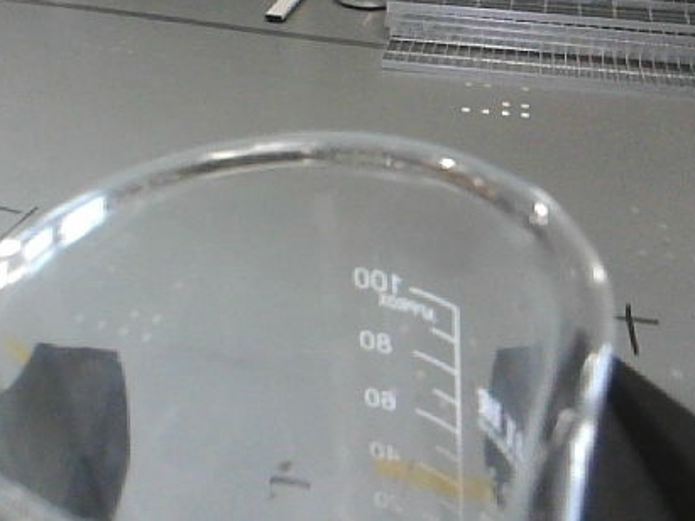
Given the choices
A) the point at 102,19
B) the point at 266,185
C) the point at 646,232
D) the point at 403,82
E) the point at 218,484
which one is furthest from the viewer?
the point at 102,19

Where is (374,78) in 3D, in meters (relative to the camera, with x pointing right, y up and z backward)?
(0.082, 0.549, -2.479)

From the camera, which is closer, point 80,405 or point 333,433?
point 80,405

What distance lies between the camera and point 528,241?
0.455 feet

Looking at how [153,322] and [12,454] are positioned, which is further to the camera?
[153,322]

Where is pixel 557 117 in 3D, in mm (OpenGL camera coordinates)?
(576, 394, -2293)

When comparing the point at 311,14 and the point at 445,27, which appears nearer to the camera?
the point at 445,27

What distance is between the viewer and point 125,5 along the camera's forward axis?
2932 mm

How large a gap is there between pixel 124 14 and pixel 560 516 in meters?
3.009

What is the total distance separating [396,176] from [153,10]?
2.968m

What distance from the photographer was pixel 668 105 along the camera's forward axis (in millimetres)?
2349

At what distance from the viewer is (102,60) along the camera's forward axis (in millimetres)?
2577

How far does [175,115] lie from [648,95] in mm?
1350

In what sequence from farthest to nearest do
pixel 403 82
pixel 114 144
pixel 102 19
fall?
pixel 102 19, pixel 403 82, pixel 114 144

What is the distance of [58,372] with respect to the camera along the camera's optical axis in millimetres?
130

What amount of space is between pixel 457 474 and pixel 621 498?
5.3cm

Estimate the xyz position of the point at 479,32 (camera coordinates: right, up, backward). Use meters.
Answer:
(0.415, 0.716, -2.587)

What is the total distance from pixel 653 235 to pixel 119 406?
6.146 ft

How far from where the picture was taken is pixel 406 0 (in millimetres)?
2630

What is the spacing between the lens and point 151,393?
0.710 feet

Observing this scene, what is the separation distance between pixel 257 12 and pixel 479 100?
96.5 cm

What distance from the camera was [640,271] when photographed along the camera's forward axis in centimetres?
177.8

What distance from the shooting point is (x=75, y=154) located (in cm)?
212.1
